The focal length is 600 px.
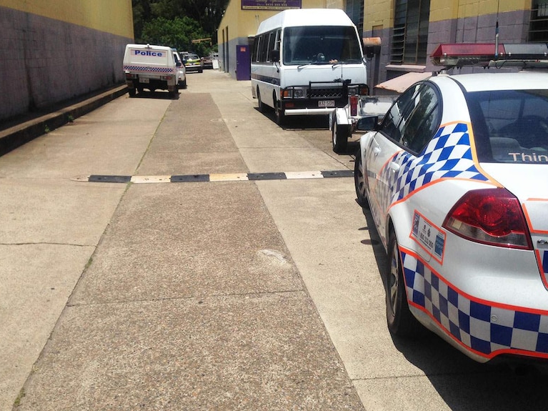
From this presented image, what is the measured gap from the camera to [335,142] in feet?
35.8

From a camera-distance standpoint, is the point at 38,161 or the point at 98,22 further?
the point at 98,22

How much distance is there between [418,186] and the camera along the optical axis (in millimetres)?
3447

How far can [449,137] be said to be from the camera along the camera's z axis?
3.43 metres

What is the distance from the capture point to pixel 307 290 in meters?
4.68

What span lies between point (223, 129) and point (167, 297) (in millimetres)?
10121

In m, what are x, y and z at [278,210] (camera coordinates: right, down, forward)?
(0.05, 0.06, 7.02)

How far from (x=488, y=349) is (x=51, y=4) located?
1664 cm

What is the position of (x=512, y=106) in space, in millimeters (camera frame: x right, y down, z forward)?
(1419, -586, 3522)

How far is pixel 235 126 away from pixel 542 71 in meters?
10.6

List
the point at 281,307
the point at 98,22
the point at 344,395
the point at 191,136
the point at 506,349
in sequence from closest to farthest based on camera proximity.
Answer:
the point at 506,349 < the point at 344,395 < the point at 281,307 < the point at 191,136 < the point at 98,22

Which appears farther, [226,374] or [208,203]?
[208,203]

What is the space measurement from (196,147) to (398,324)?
27.6 ft

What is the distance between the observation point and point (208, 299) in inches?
178

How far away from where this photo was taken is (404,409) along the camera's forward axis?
10.3 feet

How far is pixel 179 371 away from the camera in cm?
350

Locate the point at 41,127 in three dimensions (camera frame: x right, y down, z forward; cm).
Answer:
(-493, -165, 1272)

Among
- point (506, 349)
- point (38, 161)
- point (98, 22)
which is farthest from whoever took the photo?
point (98, 22)

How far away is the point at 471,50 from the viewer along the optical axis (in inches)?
204

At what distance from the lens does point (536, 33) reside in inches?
409

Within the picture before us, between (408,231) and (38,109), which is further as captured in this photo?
(38,109)

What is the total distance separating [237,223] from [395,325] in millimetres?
3027

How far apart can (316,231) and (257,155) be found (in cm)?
475
